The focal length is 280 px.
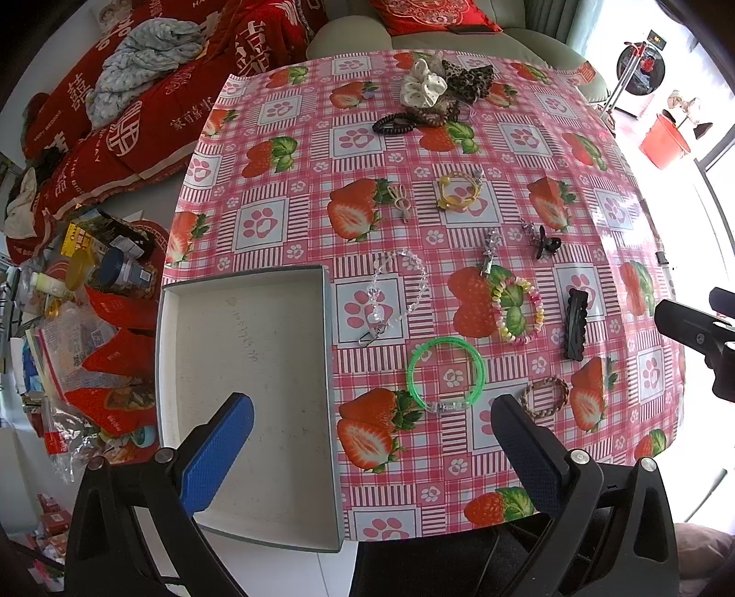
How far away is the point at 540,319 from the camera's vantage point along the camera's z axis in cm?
26.5

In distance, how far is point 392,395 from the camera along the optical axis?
0.882ft

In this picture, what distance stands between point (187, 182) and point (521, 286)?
0.472 meters

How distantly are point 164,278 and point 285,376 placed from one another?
0.210 metres

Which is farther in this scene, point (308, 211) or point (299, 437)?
point (308, 211)

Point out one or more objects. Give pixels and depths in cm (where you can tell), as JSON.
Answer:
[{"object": "black scalloped hair clip", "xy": [576, 329], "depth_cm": 25.7}, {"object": "pastel beaded bracelet", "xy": [516, 309]}, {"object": "yellow hair tie", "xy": [456, 190]}, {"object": "clear crystal bracelet", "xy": [399, 294]}, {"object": "little bunny-shaped clip", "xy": [399, 199], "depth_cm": 30.7}, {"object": "green bangle", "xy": [444, 374]}]

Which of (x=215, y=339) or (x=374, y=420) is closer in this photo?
(x=374, y=420)

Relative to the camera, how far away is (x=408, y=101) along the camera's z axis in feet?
1.093

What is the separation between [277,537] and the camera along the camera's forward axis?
22.2 centimetres

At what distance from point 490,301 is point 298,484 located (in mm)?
279

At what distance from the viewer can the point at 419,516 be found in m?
0.239

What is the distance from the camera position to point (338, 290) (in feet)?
0.970

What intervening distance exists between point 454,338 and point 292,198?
10.01 inches

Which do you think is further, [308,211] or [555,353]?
[308,211]

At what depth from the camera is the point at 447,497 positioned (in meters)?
0.241

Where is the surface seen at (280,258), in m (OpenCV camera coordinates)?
(-0.103, -0.063, 0.310)

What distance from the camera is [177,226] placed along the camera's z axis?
0.312m

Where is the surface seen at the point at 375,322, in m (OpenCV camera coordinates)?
(0.005, 0.009, 0.285)
